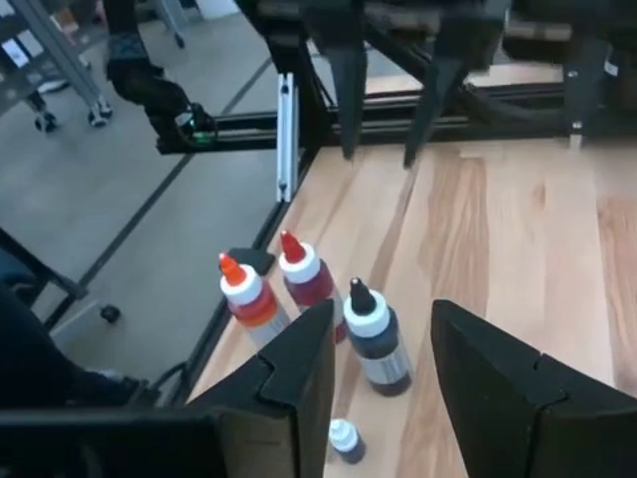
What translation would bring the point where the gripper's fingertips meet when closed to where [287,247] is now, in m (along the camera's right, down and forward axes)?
(-0.038, -0.013, 0.196)

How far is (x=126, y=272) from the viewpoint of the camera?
6.260 ft

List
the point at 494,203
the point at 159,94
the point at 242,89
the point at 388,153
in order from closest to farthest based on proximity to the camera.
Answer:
the point at 494,203
the point at 388,153
the point at 159,94
the point at 242,89

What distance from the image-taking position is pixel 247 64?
10.648 ft

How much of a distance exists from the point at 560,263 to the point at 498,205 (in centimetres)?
9.0

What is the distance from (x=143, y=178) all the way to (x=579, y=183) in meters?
2.415

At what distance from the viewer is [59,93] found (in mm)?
3727

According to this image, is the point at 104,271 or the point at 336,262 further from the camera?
the point at 104,271

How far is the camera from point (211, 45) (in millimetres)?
3777

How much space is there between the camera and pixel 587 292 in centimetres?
32.7

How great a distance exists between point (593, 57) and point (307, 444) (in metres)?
0.570

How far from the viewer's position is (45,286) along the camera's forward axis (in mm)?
1991

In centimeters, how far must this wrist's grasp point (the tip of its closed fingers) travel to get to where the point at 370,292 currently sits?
15.4

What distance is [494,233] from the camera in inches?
15.58

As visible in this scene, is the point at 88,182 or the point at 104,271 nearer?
the point at 104,271

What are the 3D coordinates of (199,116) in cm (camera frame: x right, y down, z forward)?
(-18.4, -19.1, 68.1)

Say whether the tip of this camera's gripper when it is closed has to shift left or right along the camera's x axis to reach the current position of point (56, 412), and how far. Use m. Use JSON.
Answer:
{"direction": "left", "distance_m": 0.039}

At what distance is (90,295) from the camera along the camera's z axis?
1.867 m

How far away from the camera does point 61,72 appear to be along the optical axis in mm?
3106

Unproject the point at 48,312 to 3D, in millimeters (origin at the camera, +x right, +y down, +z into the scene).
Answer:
(-1133, 310, 1859)

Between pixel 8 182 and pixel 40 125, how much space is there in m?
0.695

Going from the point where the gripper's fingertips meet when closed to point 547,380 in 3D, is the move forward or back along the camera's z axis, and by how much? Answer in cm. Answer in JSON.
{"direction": "back", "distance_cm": 4.5}

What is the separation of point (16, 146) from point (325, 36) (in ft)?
12.966

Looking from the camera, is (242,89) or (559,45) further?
(242,89)

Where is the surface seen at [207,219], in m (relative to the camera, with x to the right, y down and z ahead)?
(-0.505, -0.088, 2.010)

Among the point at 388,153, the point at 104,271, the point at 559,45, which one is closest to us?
the point at 559,45

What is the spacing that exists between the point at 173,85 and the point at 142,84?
0.048 meters
